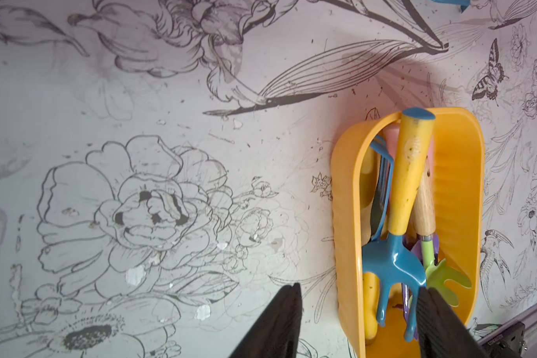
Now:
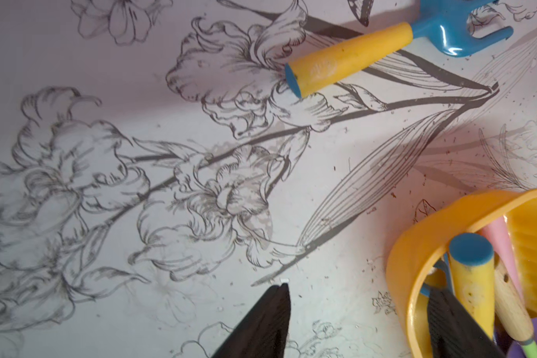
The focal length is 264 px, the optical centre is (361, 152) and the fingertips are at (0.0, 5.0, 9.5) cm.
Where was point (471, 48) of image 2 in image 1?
out of view
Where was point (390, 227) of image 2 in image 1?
[343, 118]
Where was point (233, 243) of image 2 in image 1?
[197, 60]
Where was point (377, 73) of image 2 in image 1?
out of view
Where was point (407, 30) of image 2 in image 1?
out of view
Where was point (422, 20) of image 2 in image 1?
out of view
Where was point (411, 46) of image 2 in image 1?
out of view
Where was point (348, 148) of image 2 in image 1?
[328, 30]
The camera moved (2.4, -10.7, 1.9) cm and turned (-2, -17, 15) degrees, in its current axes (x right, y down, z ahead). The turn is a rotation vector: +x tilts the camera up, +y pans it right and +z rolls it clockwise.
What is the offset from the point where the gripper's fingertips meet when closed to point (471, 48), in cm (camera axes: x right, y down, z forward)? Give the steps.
Match in image 1: out of view, so can't triangulate
Estimated depth ≈ 22.4 cm
Right of the camera ≈ 9.4 cm
Down from the camera ≈ -8.3 cm
Offset = (right, down, depth) - fingertips = (9.4, -8.3, 22.4) - (0.0, 5.0, 9.5) = (9.4, -13.3, 12.9) cm
Would the fingertips close on that exact spot? no
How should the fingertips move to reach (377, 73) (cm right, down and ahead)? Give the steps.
Match in image 1: out of view, so can't triangulate
Estimated depth ≈ 22.2 cm
Right of the camera ≈ 1.3 cm
Down from the camera ≈ -6.2 cm
Offset = (right, down, depth) - fingertips = (1.3, -6.2, 22.2) - (0.0, 5.0, 9.5) = (1.3, -11.2, 12.7) cm
Would the fingertips close on that exact spot? no
